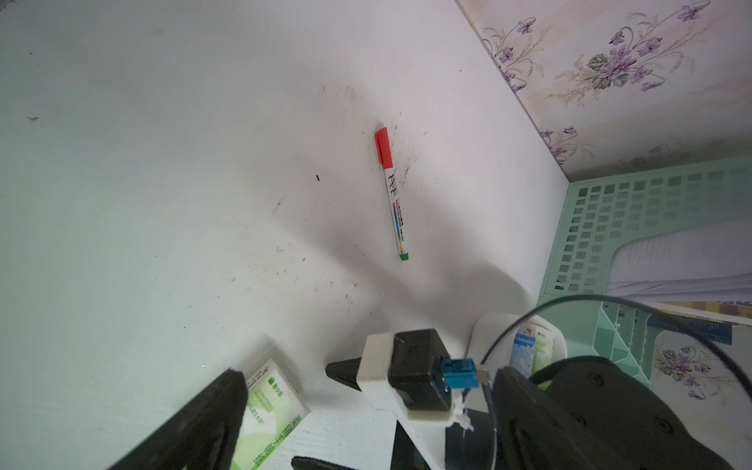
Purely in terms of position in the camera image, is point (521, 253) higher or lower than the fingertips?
higher
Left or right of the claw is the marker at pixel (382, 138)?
right
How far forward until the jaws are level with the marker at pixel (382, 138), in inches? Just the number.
9.6
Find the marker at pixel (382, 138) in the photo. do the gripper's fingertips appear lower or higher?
lower
